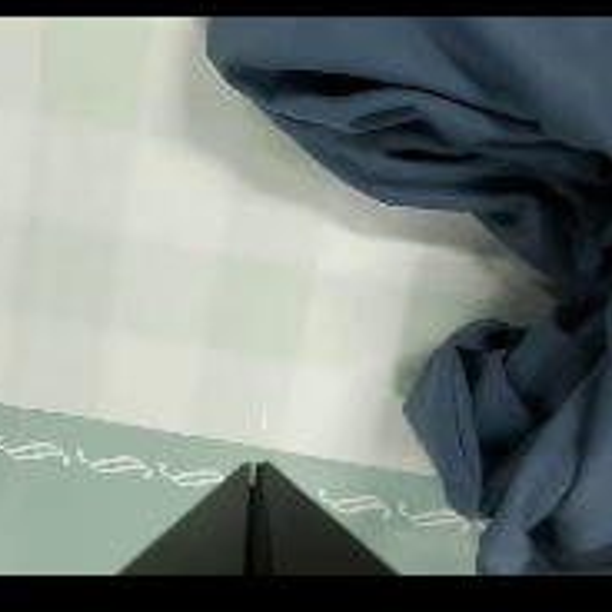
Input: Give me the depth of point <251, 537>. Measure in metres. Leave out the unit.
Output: 0.165
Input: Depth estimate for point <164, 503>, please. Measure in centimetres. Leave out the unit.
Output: 34.1
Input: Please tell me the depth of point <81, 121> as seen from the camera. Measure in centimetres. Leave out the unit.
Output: 29.9
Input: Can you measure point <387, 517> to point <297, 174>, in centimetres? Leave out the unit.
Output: 16.1
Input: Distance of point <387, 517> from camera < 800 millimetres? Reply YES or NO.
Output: YES.
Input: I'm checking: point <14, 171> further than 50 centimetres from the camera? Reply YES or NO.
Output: NO.
